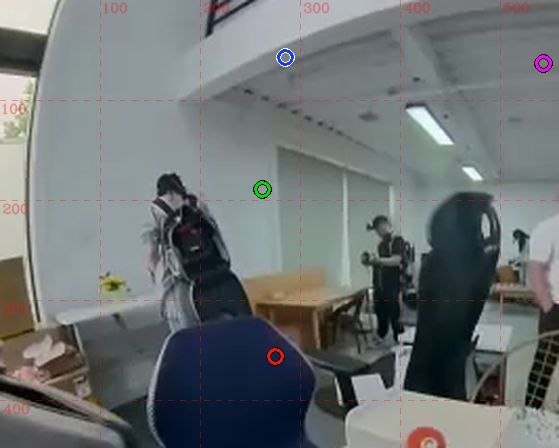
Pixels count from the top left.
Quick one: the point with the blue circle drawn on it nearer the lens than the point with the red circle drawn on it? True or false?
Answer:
False.
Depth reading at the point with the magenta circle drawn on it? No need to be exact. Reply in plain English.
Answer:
207 cm from the camera.
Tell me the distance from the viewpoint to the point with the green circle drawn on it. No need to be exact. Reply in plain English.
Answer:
That's 387 cm.
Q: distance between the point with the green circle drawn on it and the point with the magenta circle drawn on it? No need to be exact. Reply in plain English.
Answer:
Estimated: 310 cm.
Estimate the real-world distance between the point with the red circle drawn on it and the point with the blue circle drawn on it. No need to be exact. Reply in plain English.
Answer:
About 215 cm.
